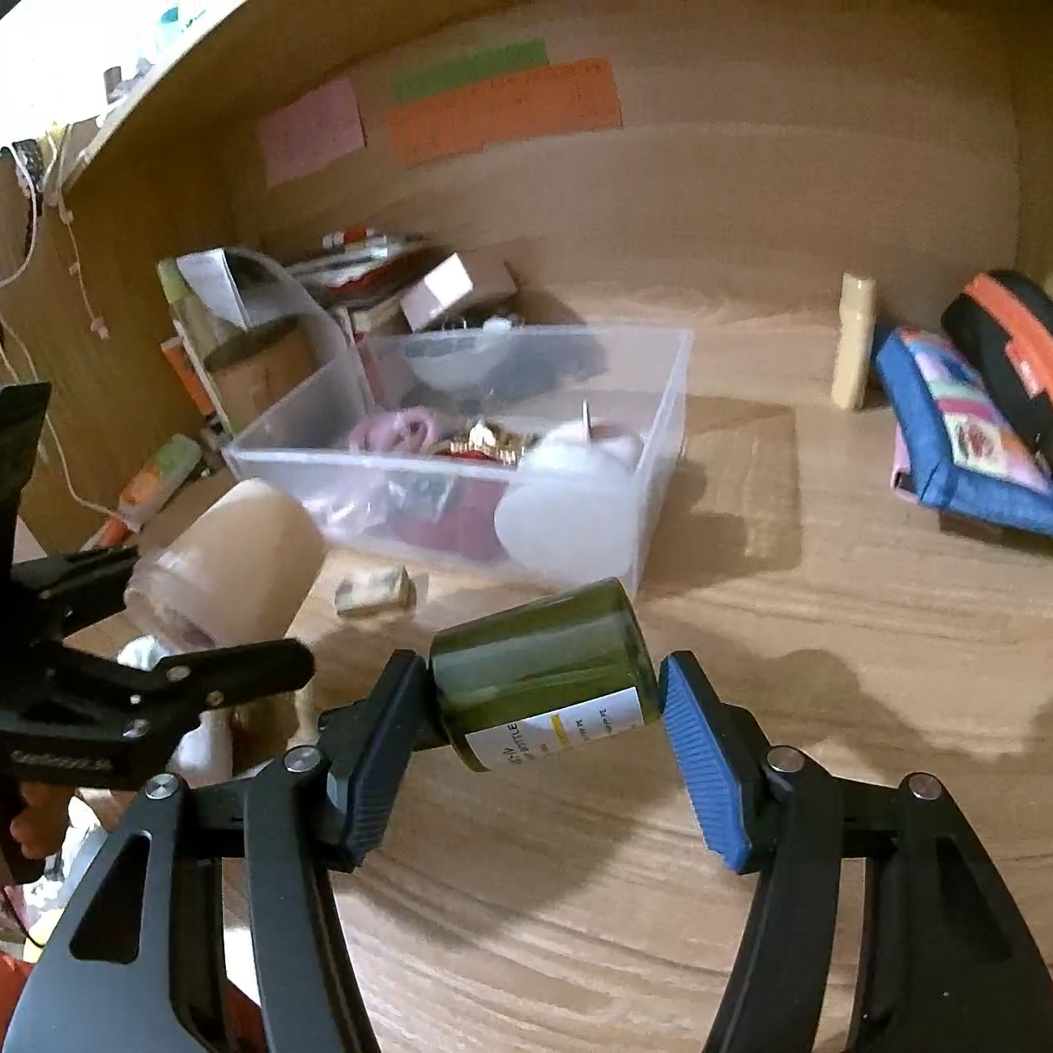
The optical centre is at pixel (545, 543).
### Report the vector from the camera to the small packet as three numbers in cm, with axes x forward, y left, z up.
(24.9, 8.6, -2.7)

### in camera coordinates (x forward, y left, z up), what is the position of the jar? use cm.
(14.9, 10.7, -0.7)

